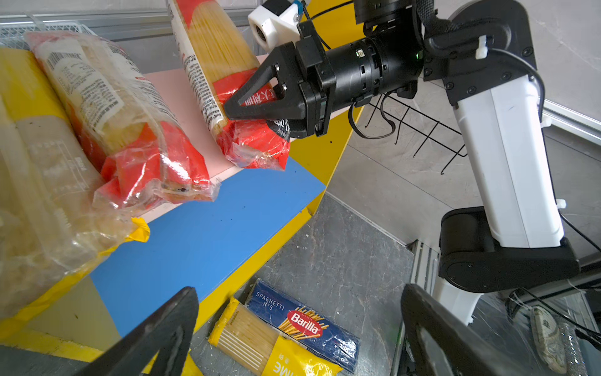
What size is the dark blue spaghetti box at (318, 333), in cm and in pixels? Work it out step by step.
True size: about 26.4 cm
Edges: (251, 291), (357, 358)
Size in the image = sqrt((357 - 251)^2 + (358 - 291)^2) = 125 px
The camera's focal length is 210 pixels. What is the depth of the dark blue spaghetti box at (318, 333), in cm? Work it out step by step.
Distance from the camera = focal length * true size / size in the image = 210 * 26.4 / 125 = 44.4 cm
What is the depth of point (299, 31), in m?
0.183
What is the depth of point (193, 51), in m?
0.222
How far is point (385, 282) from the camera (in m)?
0.609
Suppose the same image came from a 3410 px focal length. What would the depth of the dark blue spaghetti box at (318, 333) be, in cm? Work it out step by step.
Distance from the camera = focal length * true size / size in the image = 3410 * 26.4 / 125 = 720.2 cm
